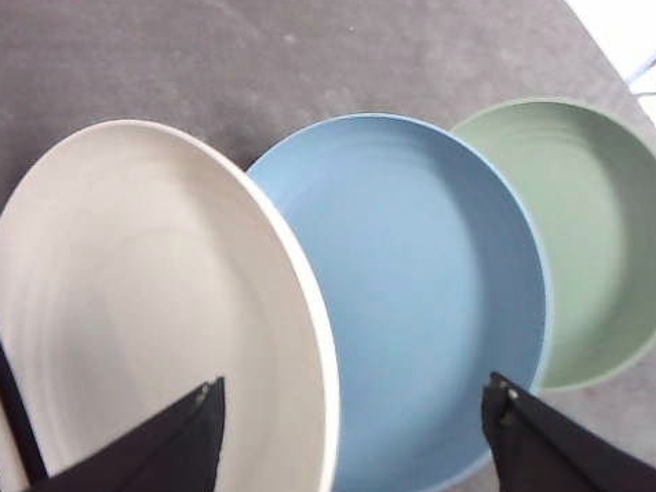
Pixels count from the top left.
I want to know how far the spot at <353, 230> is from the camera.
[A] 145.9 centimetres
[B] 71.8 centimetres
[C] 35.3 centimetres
C
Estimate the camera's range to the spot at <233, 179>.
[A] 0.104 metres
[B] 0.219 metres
B
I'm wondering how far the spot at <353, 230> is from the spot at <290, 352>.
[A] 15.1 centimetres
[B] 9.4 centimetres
A
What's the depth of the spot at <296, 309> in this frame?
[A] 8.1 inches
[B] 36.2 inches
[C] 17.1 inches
A
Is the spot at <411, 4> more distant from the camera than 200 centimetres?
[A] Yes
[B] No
B
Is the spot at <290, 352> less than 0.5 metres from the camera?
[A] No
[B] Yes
B
